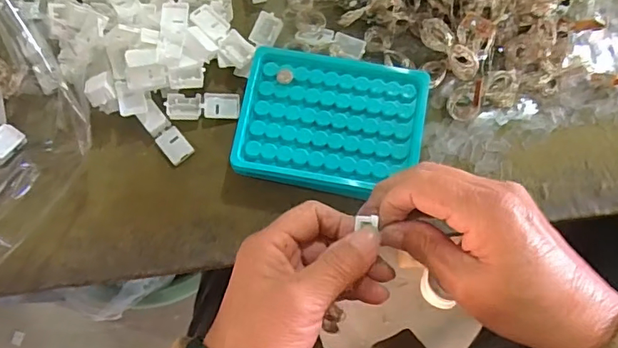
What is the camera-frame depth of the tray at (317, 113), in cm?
35.9
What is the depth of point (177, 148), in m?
0.368
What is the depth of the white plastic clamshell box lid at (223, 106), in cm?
37.6
